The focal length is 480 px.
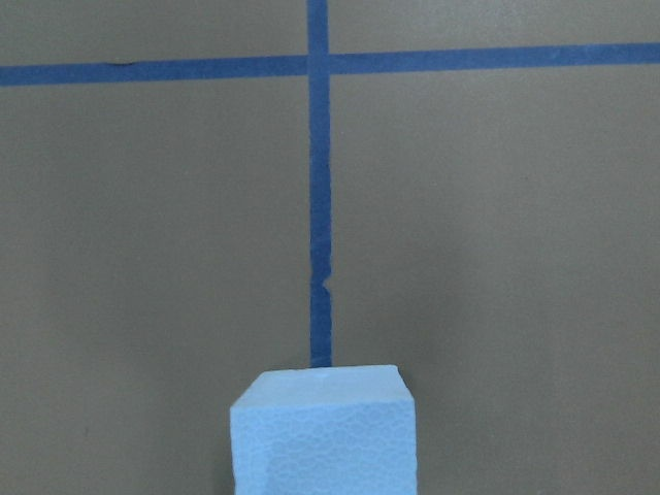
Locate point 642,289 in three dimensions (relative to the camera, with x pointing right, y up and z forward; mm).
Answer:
(139, -19, 211)

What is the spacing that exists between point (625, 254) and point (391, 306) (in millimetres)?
107

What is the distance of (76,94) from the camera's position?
22.9 centimetres

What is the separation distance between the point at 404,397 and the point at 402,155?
11.4 centimetres

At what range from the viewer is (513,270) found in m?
0.213

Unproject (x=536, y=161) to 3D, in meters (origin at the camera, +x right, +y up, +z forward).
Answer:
(0.094, 0.038, 0.216)

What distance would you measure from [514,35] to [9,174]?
0.250 metres

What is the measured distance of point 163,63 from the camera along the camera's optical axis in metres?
0.227

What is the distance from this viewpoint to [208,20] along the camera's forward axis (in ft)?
0.755

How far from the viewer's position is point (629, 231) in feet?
0.698

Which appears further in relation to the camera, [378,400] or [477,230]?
[477,230]

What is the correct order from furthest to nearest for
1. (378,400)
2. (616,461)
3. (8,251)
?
(8,251) > (616,461) > (378,400)

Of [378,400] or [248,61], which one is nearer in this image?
[378,400]

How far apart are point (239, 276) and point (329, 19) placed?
0.129 metres

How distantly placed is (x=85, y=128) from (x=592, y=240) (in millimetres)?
241

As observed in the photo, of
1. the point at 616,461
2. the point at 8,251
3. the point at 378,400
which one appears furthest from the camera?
the point at 8,251

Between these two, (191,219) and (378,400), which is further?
(191,219)

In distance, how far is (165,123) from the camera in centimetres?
22.5

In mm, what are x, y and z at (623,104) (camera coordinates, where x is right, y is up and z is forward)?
(134, 64, 216)

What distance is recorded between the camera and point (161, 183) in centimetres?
22.3

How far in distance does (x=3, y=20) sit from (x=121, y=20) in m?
0.062

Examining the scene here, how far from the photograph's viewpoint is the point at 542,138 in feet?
0.709

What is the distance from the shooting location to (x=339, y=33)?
225 millimetres
